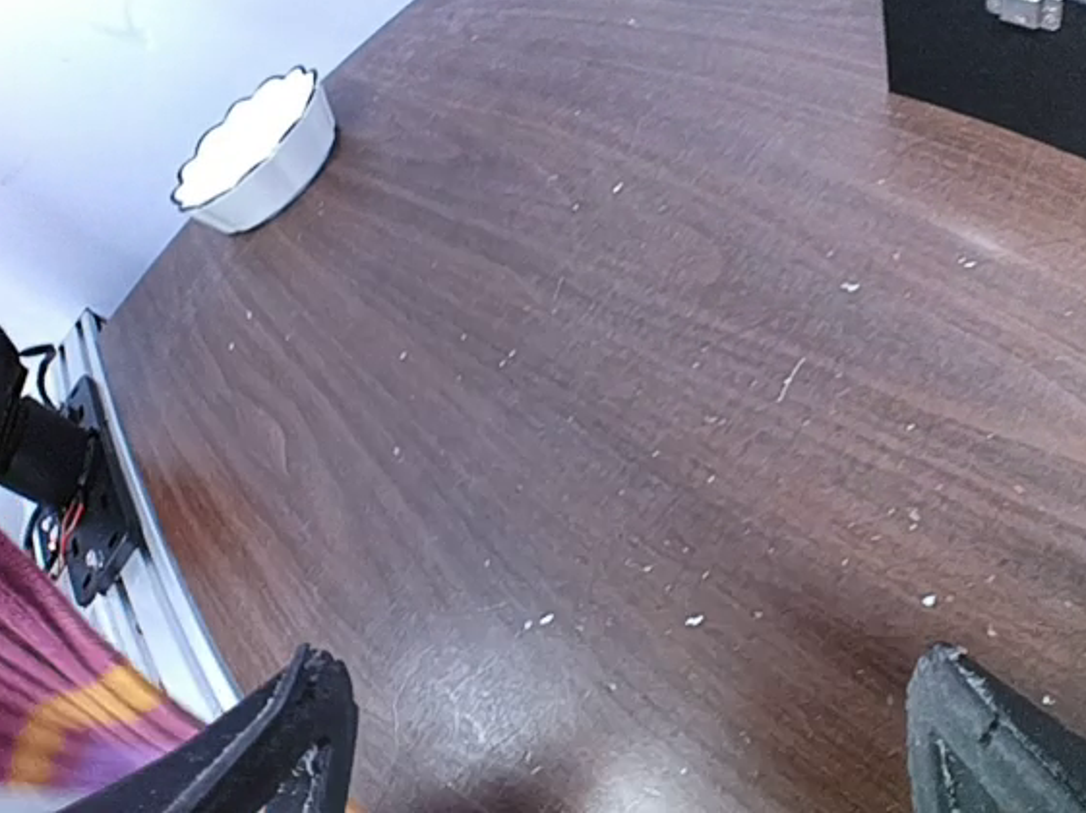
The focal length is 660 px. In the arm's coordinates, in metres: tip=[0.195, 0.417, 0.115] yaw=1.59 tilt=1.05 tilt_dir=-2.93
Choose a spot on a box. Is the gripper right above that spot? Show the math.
Box: pixel (1061, 18)
Spot straight below the gripper: (741, 712)
Gap right in the picture ≈ 0.163 m
Gap up in the picture ≈ 0.194 m
Picture right, in the arm's axes = (cos(yaw), sin(yaw)) = (cos(1.59), sin(1.59)) = (-0.019, 1.000)
Picture up, in the arm's axes = (-sin(yaw), cos(yaw)) = (-1.000, -0.019)
Move = gap right × picture right + gap up × picture up = 0.163 × (-0.019, 1.000) + 0.194 × (-1.000, -0.019) = (-0.197, 0.159) m
New position = tip + move = (0.195, 0.417) + (-0.197, 0.159) = (-0.002, 0.576) m
Length of the move = √((-0.197)² + 0.159²) = 0.253 m
Lined up (within 0.02 m)? 0.253 ≥ 0.02, so no
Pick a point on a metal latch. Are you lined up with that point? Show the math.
Metal latch: pixel (1023, 4)
Spot straight below the gripper: (741, 712)
Gap right in the picture ≈ 0.149 m
Gap up in the picture ≈ 0.200 m
Picture right, in the arm's axes = (cos(yaw), sin(yaw)) = (cos(1.59), sin(1.59)) = (-0.019, 1.000)
Picture up, in the arm's axes = (-sin(yaw), cos(yaw)) = (-1.000, -0.019)
Move = gap right × picture right + gap up × picture up = 0.149 × (-0.019, 1.000) + 0.200 × (-1.000, -0.019) = (-0.203, 0.145) m
New position = tip + move = (0.195, 0.417) + (-0.203, 0.145) = (-0.008, 0.562) m
Length of the move = √((-0.203)² + 0.145²) = 0.249 m
Lined up (within 0.02 m)? 0.249 ≥ 0.02, so no
